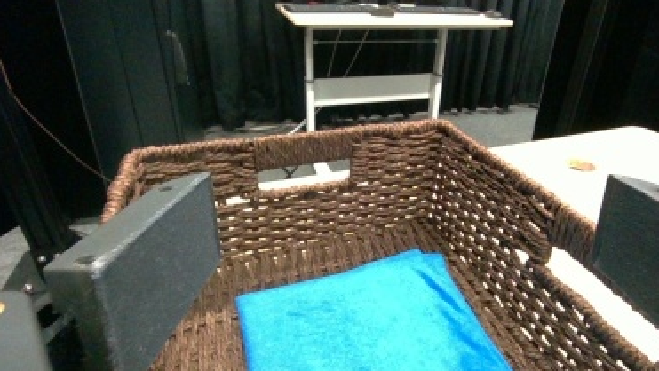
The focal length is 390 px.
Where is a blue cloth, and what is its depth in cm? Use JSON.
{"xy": [381, 316], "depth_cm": 27.3}
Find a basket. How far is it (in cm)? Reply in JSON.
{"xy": [432, 196], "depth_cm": 38.6}
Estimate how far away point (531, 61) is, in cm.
275.4
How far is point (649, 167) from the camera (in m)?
0.570
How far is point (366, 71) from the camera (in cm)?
231.8
